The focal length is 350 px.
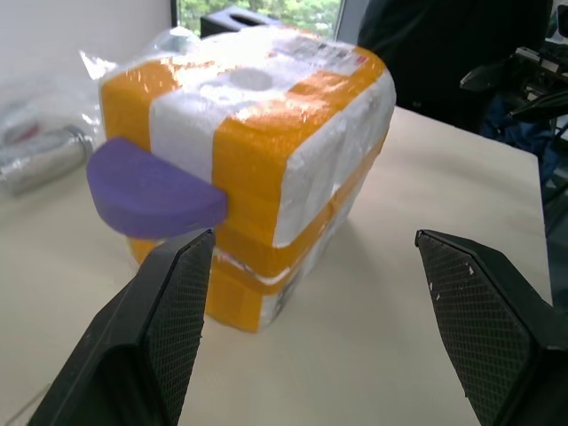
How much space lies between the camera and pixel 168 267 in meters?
0.072

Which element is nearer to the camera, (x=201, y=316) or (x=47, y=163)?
(x=201, y=316)

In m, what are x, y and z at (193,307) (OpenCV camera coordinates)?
(-0.021, 0.022, 0.084)

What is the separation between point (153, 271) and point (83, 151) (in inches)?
17.83

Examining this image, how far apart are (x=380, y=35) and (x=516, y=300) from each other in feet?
3.440

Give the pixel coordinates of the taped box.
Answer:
(265, 151)

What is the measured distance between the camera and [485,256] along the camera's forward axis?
0.247 feet

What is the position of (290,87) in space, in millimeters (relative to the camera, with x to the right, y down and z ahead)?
(5, -82, 225)

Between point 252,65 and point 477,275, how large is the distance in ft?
0.702

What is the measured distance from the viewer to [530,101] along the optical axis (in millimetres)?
380

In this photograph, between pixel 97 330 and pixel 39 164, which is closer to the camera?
pixel 97 330

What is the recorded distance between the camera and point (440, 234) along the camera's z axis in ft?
0.299

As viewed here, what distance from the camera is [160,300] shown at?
64 millimetres

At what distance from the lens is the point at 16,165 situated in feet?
1.316

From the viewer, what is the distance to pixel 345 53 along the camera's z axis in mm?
294

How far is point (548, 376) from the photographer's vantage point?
57mm

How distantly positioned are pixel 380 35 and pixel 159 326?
106.8 centimetres

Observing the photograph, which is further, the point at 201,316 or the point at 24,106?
the point at 24,106
